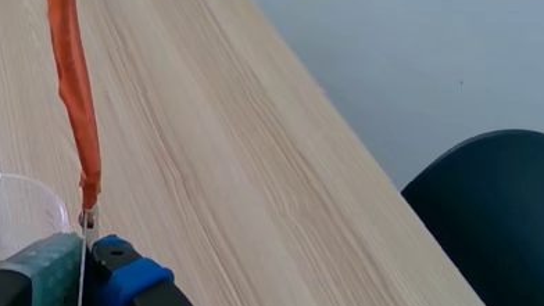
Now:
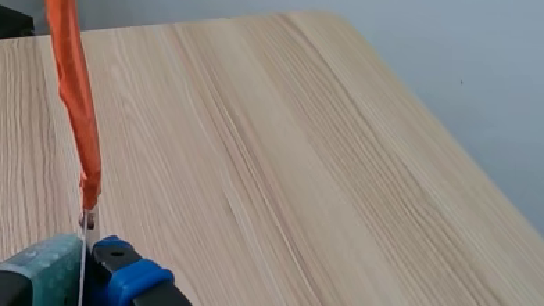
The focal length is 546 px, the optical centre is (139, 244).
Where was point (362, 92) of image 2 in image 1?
[228, 20]
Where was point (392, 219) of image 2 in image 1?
[235, 109]
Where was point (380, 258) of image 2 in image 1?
[222, 134]
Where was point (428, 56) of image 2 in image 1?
[302, 7]
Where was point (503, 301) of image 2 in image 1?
[307, 164]
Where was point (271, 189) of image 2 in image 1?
[144, 85]
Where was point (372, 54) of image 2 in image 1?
out of view
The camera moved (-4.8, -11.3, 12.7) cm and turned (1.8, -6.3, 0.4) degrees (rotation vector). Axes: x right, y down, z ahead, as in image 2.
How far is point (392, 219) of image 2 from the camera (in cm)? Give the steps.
In image 1: (235, 109)
Lens distortion: small
Corrected for the turn = (235, 109) rotated by (-1.8, 6.3, -0.4) degrees = (297, 123)
Shift in y = 123 - 219 = -96 px
Pixels from centre = 123 - 244 = -121 px
Depth = (focal length * move down - pixels from centre * move ahead) / shift = (546 * (-11.3) - (-121) * 12.7) / (-96) = (-6169.8 - (-1536.7)) / (-96) = -4633.1 / (-96) = 48.3 cm
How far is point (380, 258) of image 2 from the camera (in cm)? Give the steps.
In image 1: (222, 134)
Lens distortion: small
Corrected for the turn = (222, 134) rotated by (-1.8, 6.3, -0.4) degrees = (283, 149)
Shift in y = 149 - 258 = -109 px
Pixels from centre = 149 - 244 = -95 px
Depth = (focal length * move down - pixels from centre * move ahead) / shift = (546 * (-11.3) - (-95) * 12.7) / (-109) = (-6169.8 - (-1206.5)) / (-109) = -4963.3 / (-109) = 45.5 cm
